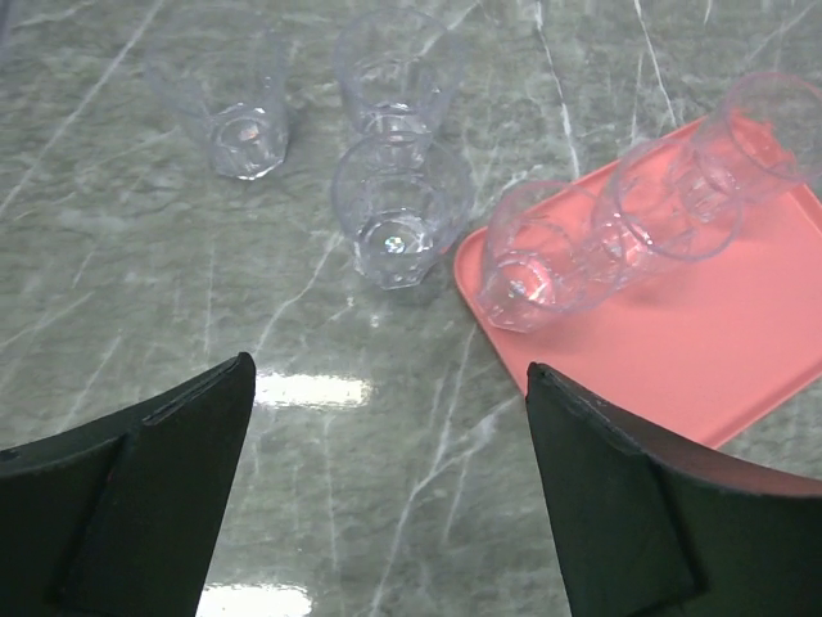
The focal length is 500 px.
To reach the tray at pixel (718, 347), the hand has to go right.
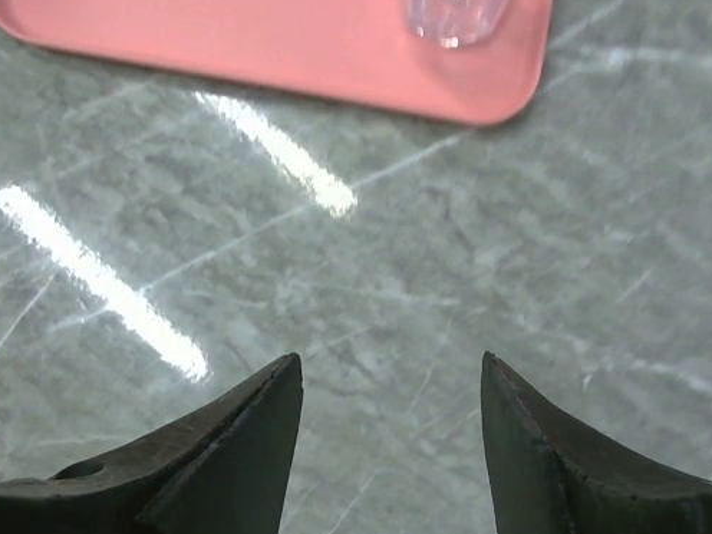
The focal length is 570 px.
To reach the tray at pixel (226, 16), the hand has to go left.
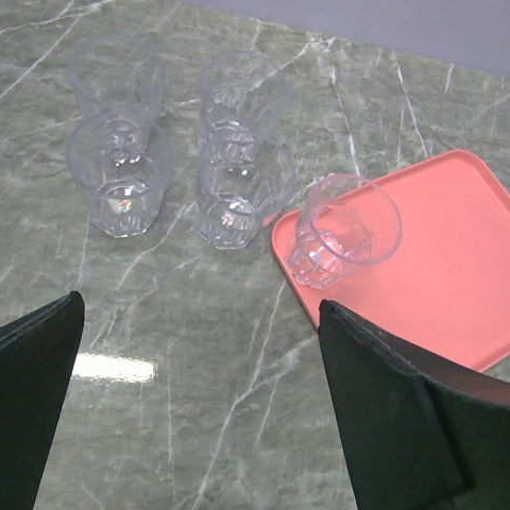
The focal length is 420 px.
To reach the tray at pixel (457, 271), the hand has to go right.
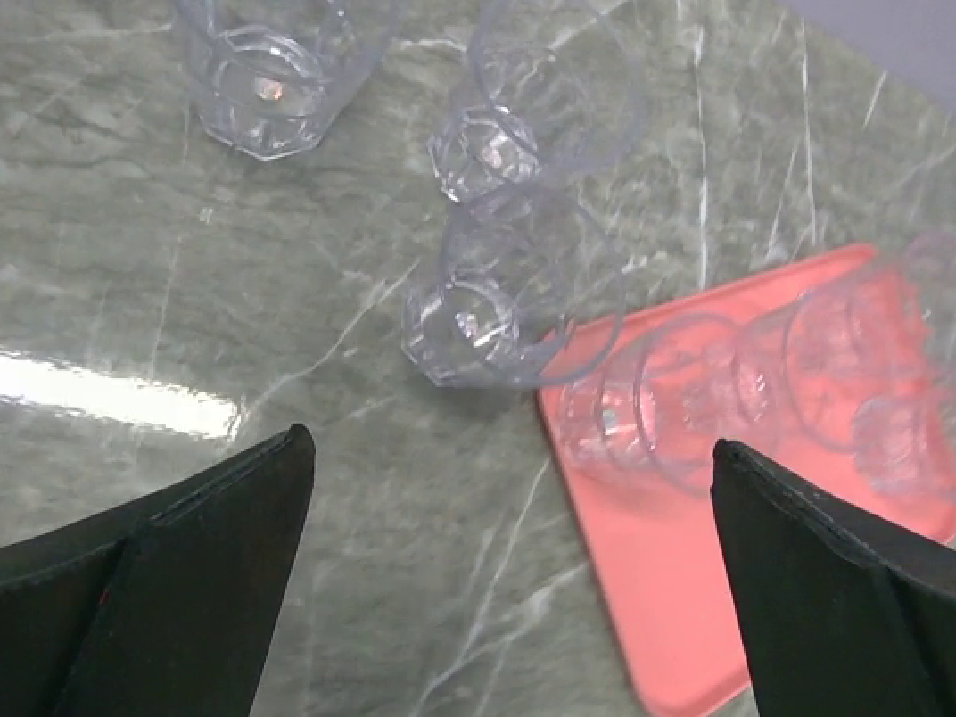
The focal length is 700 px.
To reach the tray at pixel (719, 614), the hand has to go right.
